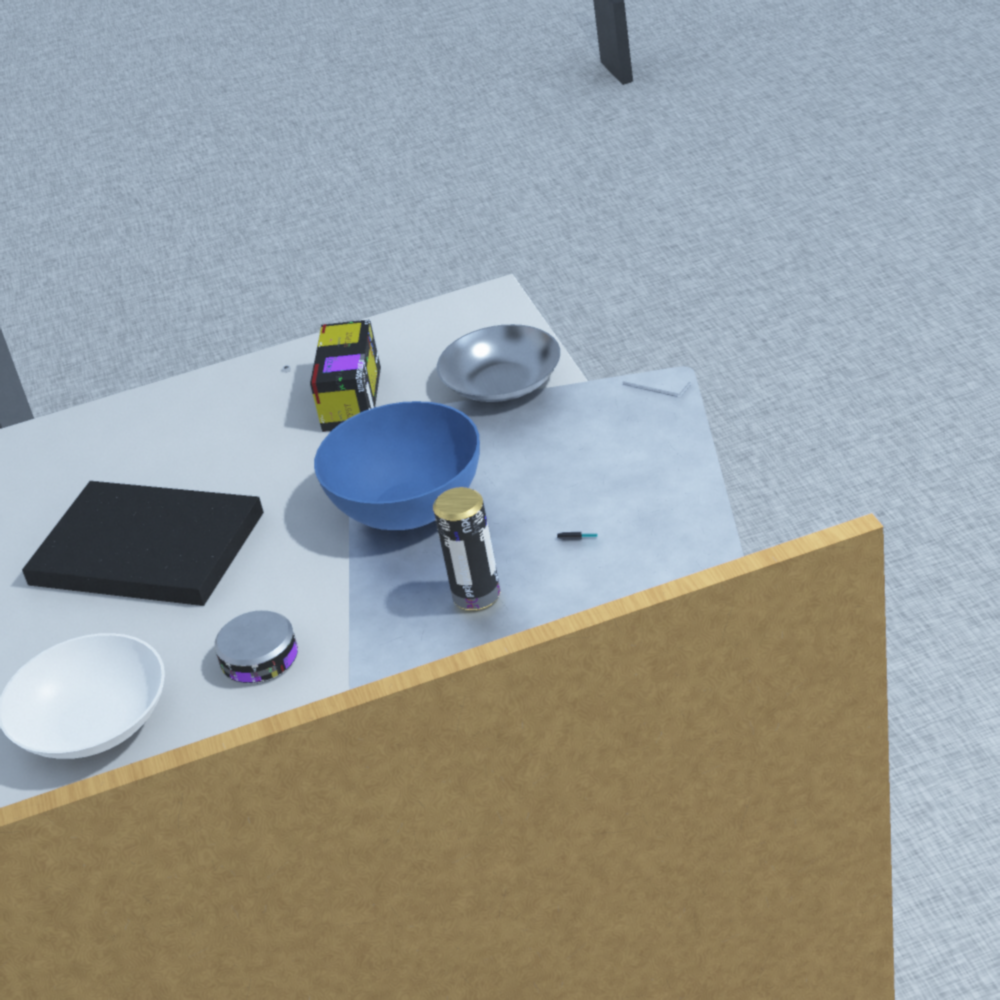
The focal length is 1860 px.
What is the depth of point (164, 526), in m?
2.160
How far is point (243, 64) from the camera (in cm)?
519.1
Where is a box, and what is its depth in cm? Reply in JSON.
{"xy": [344, 372], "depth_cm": 226.8}
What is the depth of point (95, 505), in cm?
221.3
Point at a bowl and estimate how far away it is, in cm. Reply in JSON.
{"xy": [82, 695], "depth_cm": 198.2}
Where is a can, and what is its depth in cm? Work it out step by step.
Pixel: (256, 647)
Endpoints: (218, 659), (294, 634)
Size in pixels = sqrt((294 - 218)^2 + (659 - 634)^2) = 80 px
Real size: about 8.3 cm
Depth = focal length * real size / size in pixels = 1860 * 8.3 / 80 = 193.0 cm
